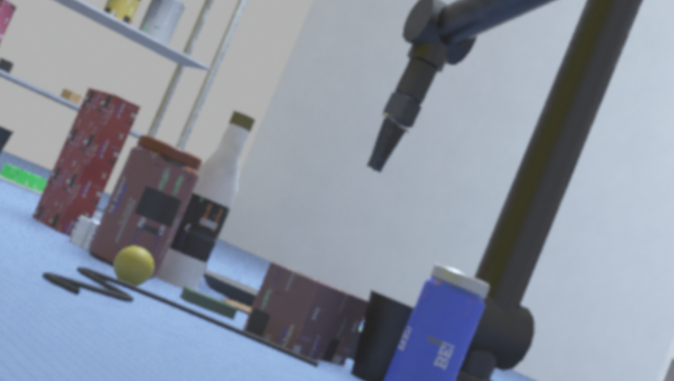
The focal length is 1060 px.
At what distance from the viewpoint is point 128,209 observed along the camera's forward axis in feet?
3.923

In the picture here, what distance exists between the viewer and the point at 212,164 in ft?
4.317

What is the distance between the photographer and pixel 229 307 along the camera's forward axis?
1.159 metres

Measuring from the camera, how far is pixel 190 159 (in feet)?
3.992

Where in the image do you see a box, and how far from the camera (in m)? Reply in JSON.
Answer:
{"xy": [305, 314], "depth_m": 1.064}

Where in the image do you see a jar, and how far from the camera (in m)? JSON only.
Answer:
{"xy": [147, 202], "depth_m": 1.196}

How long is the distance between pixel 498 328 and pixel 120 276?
60.0cm

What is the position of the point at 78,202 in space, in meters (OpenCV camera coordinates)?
(-0.339, 0.016, 1.381)

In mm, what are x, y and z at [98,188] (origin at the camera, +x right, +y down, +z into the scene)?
(-316, -2, 1394)

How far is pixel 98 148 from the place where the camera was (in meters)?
1.383

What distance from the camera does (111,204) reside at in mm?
1211

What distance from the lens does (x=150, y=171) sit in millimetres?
1198

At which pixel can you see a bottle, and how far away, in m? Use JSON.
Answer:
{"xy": [207, 209], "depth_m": 1.303}

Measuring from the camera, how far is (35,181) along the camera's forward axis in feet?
7.169

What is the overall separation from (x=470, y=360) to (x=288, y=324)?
450mm
